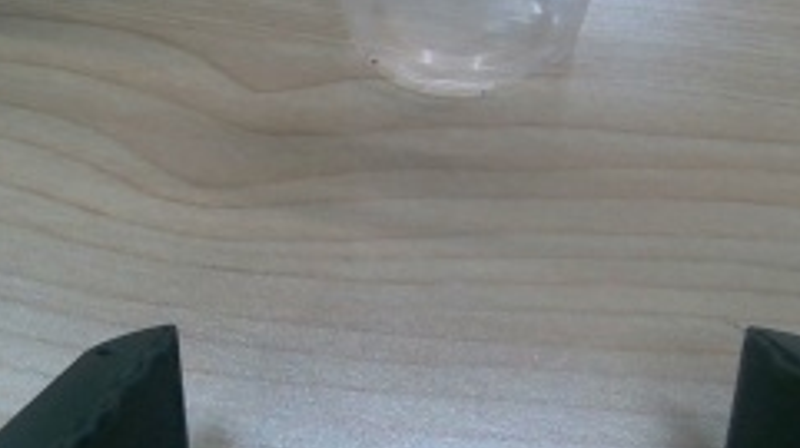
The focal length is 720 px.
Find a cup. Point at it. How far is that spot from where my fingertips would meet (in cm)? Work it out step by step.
Where the fingertips would meet: at (450, 370), depth ~ 11.2 cm
Cup: at (466, 1), depth ~ 15.2 cm
Ahead = object depth - fingertip depth = 15.2 - 11.2 = 4.0 cm
Right of the fingertips ~ 0.7 cm
Down from the fingertips ~ -7.5 cm
Distance = sqrt(ahead**2 + right**2 + down**2) = sqrt(4.0**2 + 0.7**2 + (-7.5)**2) = 8.5 cm
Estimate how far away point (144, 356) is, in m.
0.082
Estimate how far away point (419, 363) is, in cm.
11.3
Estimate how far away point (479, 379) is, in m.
0.112
